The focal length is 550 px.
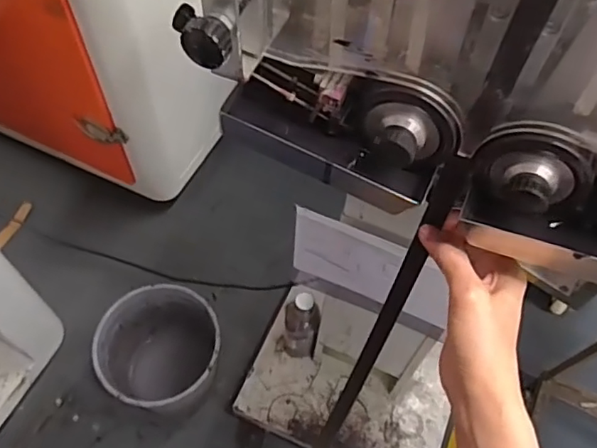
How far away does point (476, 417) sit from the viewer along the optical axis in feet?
1.128

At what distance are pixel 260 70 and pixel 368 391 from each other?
102.0 cm

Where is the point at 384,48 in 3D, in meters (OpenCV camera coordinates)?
(0.047, -0.095, 0.296)

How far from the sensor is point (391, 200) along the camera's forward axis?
34.7 cm

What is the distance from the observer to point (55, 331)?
1.372m

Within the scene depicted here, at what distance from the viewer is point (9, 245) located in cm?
170.6

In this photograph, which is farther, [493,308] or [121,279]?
[121,279]

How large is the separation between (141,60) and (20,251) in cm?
79.0

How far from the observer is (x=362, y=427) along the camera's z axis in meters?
1.203

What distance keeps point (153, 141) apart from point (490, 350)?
1.323m

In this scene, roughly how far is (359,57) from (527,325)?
145.1cm

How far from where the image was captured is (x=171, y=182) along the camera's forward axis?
166.8cm

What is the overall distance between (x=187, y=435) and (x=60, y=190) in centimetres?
95.8

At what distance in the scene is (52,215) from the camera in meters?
1.788

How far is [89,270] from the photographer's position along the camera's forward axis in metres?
1.688

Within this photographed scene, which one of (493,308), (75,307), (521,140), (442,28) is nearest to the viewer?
(442,28)

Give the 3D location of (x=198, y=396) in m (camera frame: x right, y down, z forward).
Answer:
(-0.250, 0.431, 1.371)

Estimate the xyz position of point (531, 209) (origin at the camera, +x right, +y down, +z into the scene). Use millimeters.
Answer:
(135, -8, 318)

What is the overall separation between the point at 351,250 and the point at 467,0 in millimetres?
579

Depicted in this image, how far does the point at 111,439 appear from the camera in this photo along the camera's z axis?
133.6 cm

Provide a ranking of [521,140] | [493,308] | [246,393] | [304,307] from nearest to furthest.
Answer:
[521,140] < [493,308] < [304,307] < [246,393]

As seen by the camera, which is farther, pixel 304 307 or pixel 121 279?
pixel 121 279
